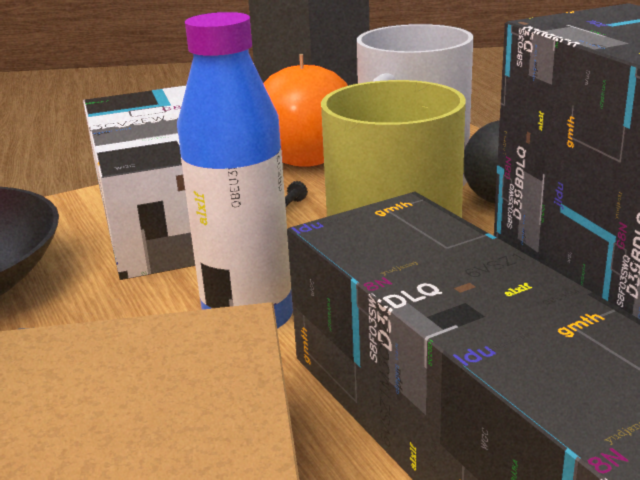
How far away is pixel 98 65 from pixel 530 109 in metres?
3.73

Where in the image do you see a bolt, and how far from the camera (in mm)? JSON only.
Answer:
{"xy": [295, 192], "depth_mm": 576}

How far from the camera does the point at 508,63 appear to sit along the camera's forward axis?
13.74 inches

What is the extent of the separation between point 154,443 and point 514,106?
200 mm

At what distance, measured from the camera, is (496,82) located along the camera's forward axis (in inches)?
130.24

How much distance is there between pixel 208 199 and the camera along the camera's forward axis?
40.1cm

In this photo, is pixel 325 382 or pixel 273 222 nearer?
pixel 325 382

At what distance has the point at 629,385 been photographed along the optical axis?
0.871 feet

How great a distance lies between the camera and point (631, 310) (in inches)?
12.12

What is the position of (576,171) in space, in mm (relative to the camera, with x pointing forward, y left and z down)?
(321, -100, -27)

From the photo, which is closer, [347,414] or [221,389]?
[221,389]

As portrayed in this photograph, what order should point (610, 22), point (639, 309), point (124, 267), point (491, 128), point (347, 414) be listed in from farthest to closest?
point (491, 128), point (124, 267), point (347, 414), point (610, 22), point (639, 309)

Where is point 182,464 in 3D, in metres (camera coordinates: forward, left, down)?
(0.270, 0.045, 0.073)

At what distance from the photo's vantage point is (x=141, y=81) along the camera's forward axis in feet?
11.72

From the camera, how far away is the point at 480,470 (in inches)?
11.26

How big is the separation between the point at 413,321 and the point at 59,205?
0.37 metres

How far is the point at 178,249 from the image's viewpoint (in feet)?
1.63

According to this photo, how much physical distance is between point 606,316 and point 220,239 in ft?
0.62
